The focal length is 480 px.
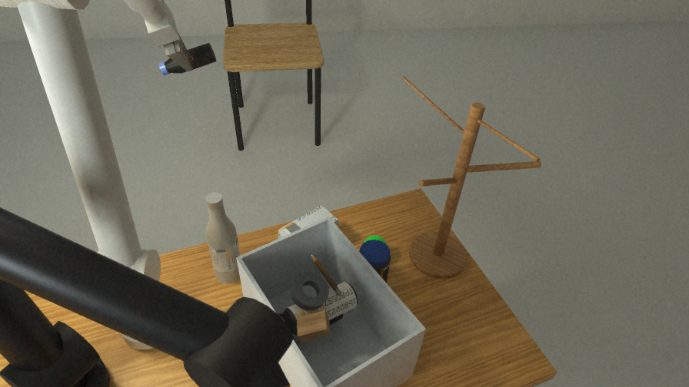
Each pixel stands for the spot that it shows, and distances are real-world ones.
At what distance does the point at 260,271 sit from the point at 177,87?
7.000 feet

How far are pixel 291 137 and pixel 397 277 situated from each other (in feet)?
4.99

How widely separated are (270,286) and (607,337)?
132.5 centimetres

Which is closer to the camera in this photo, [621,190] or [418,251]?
[418,251]

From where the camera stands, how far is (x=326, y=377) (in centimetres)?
89.8

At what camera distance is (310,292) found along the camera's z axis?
1.03 meters

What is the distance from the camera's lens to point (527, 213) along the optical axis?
2129mm

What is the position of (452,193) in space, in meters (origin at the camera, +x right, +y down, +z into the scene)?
(0.218, -0.001, 0.973)

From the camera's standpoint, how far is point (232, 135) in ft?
8.06

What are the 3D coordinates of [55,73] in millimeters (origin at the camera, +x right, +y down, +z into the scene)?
(-362, -151, 604)

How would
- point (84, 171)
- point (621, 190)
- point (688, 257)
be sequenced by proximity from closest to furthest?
point (84, 171) → point (688, 257) → point (621, 190)

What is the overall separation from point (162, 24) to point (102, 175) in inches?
16.54

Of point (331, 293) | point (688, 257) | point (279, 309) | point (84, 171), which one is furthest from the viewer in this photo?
point (688, 257)

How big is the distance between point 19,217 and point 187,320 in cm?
24.7

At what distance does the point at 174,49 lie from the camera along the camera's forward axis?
102.3cm

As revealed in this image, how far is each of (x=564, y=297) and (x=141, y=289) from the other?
1.65m

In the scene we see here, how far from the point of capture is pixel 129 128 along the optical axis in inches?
96.99

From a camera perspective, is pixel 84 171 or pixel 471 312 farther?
pixel 471 312

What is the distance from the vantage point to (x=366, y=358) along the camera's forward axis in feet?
3.05

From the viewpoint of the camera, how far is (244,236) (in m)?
1.15

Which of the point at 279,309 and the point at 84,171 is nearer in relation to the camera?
the point at 84,171

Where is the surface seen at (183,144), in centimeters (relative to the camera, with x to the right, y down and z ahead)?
(-79.7, -24.2, 238.6)

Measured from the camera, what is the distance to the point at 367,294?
3.040 ft
